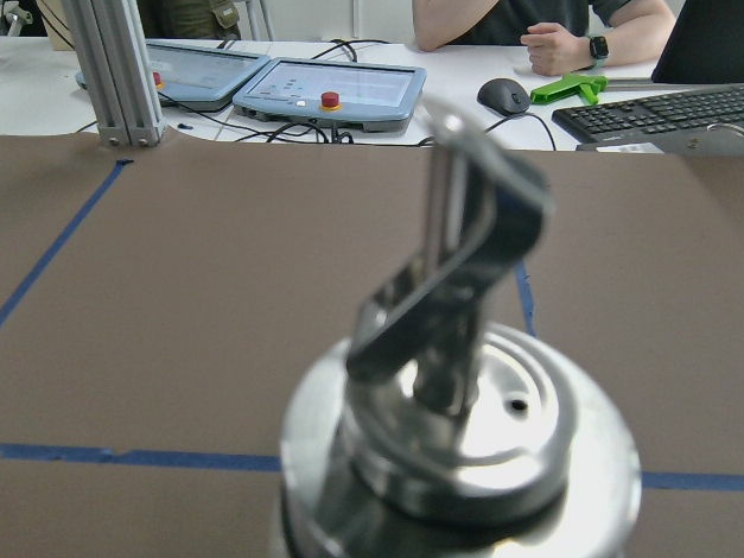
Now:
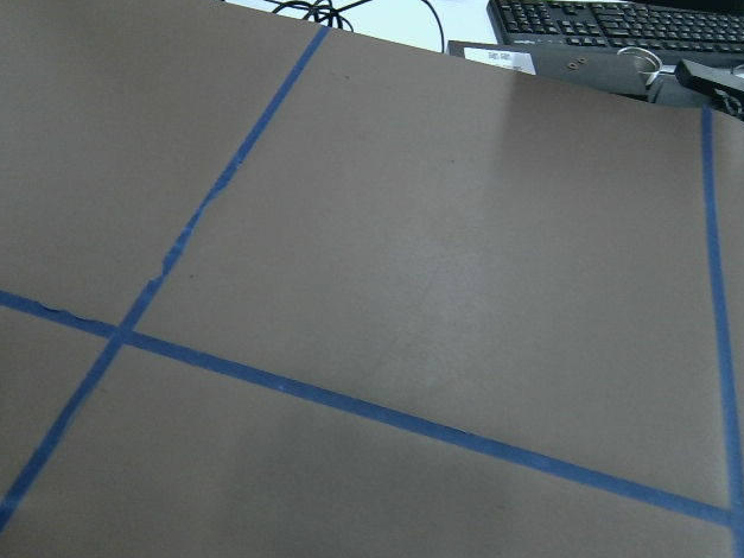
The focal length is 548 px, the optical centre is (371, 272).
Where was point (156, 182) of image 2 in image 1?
hidden
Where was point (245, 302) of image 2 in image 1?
[654, 409]
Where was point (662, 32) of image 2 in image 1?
[711, 111]
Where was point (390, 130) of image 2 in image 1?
[626, 221]
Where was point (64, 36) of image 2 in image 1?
[268, 201]
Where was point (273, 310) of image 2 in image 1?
[687, 410]
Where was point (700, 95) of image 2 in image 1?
out of view
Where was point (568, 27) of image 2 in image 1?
[637, 121]
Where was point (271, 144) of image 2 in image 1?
[538, 255]
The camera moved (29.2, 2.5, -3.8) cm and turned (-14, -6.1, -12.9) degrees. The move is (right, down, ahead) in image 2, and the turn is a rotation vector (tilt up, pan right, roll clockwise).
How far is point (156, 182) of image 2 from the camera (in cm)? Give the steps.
Match in image 1: hidden, so can't triangulate
Depth ~ 44.2 cm
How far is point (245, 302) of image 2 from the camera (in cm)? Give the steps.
Match in image 1: (654, 409)
Lens distortion: small
With the camera's turn undone = (654, 409) rotated by (14, 6.1, 12.9) degrees = (693, 344)
Shift in x = 693 - 245 = 448 px
Pixels from centre = 693 - 371 = 322 px
Depth = (focal length * move right - pixels from centre * move ahead) / shift = (548 * 29.2 - 322 * (-3.8)) / 448 = (16001.6 - (-1223.6)) / 448 = 17225.2 / 448 = 38.4 cm
